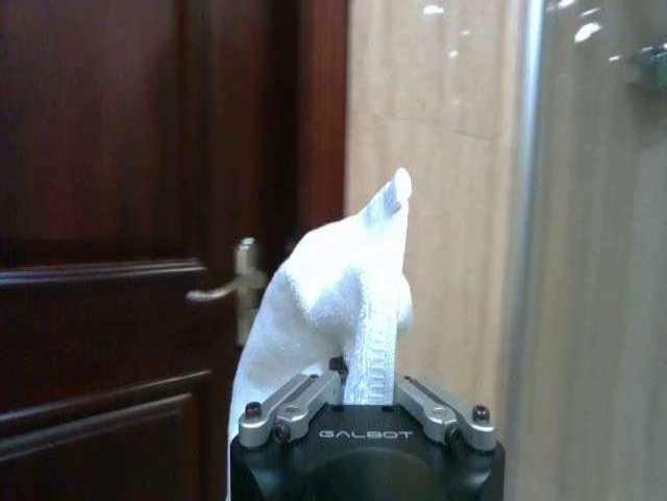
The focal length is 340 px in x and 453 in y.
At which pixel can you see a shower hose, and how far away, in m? I don't see a shower hose.
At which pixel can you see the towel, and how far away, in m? <336, 302>, 0.179 m
